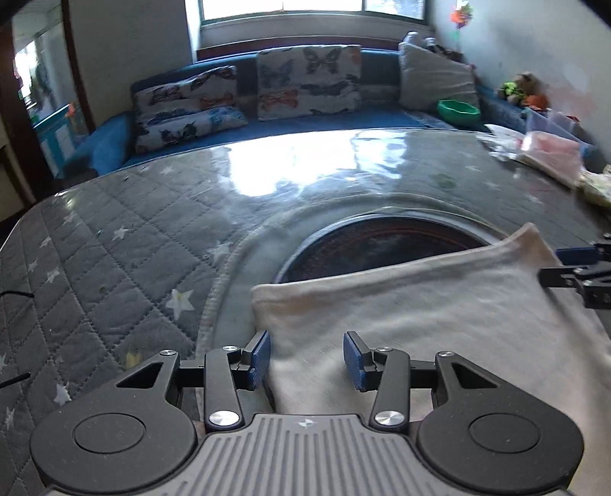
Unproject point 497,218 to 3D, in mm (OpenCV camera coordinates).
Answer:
(213, -56, 265)

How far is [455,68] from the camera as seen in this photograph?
1387mm

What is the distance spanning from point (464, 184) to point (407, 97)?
1567 mm

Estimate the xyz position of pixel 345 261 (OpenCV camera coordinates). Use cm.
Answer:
(3.0, -0.5, 23.0)

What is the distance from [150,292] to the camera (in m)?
0.209

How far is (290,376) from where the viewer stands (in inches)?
6.40

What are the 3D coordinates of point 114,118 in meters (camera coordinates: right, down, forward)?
(-1.108, -0.854, 1.173)

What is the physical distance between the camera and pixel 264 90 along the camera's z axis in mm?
1349

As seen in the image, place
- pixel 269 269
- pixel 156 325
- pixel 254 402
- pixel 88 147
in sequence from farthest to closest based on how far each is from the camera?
1. pixel 88 147
2. pixel 269 269
3. pixel 156 325
4. pixel 254 402

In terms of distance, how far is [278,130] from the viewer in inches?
49.56

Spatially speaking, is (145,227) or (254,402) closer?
(254,402)

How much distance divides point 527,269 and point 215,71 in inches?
64.91

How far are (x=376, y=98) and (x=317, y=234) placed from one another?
66.55 inches

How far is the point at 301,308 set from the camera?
7.73 inches

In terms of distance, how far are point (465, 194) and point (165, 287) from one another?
333 millimetres

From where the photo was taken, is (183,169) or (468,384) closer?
(468,384)

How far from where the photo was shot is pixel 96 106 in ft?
4.053

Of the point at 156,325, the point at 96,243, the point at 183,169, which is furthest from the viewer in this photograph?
the point at 183,169

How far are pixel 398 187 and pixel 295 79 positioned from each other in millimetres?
1419

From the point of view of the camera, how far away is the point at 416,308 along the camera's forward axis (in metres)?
0.194

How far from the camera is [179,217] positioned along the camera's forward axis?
275mm

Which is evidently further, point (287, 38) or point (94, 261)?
point (287, 38)

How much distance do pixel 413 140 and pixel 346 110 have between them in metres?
1.263
